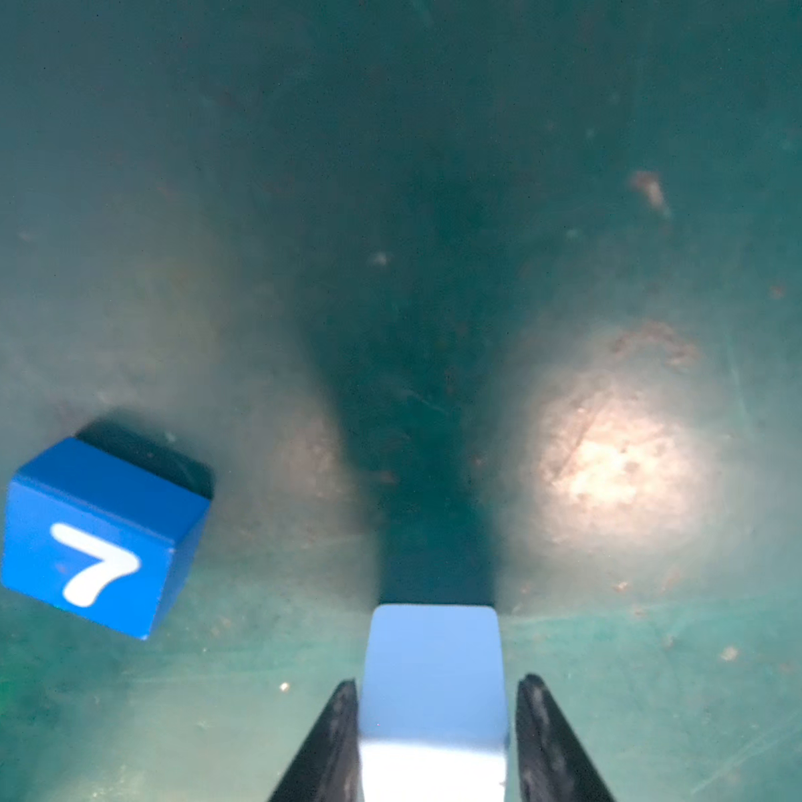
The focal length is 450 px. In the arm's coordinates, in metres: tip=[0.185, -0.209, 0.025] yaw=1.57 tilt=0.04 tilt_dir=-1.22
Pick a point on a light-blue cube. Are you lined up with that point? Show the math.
Light-blue cube: pixel (432, 667)
Where the gripper would land: (431, 703)
Error right in the picture ≈ 0.000 m
Error up in the picture ≈ 0.007 m
Picture right, in the arm's axes = (cos(yaw), sin(yaw)) = (cos(1.57), sin(1.57)) = (0.001, 1.000)
Picture up, in the arm's axes = (-sin(yaw), cos(yaw)) = (-1.000, 0.001)
Move = error right · picture right + error up · picture up = 0.000 · (0.001, 1.000) + 0.007 · (-1.000, 0.001) = (-0.007, 0.000) m
Target = tip + move = (0.185, -0.209) + (-0.007, 0.000) = (0.178, -0.209) m
Length of the move = √((-0.007)² + 0.000²) = 0.007 m
Lined up (within 0.02 m)? 0.007 < 0.02, so yes
